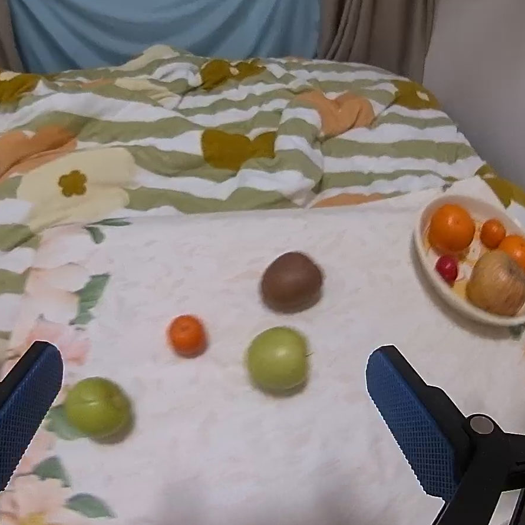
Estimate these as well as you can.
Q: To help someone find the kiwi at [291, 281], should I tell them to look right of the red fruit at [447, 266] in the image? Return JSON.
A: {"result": "no"}
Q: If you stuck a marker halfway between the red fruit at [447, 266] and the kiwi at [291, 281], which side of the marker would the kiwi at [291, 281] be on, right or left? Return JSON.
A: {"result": "left"}
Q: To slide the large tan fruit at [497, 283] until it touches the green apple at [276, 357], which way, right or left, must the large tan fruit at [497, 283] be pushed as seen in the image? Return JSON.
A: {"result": "left"}
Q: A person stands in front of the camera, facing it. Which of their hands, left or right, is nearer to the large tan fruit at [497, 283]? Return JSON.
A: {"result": "left"}
